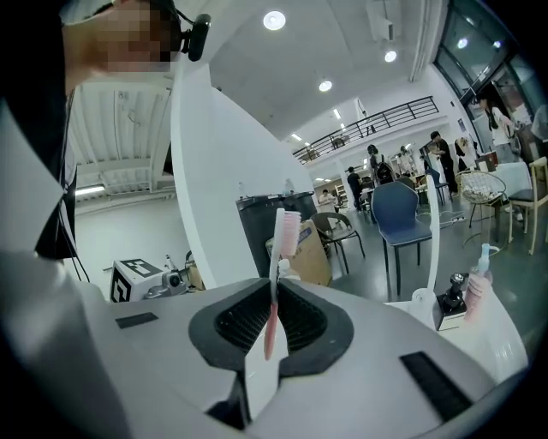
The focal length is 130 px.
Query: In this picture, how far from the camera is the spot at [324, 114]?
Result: 4.9 meters.
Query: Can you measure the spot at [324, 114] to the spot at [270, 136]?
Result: 4.1 meters.
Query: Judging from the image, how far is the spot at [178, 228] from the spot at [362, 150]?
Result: 7.0 meters.
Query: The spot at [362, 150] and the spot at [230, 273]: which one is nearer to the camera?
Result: The spot at [230, 273].
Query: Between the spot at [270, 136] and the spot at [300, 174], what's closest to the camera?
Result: The spot at [270, 136].
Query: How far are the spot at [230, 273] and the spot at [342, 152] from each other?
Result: 5.9 meters.
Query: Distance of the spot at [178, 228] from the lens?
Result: 3.2 meters.
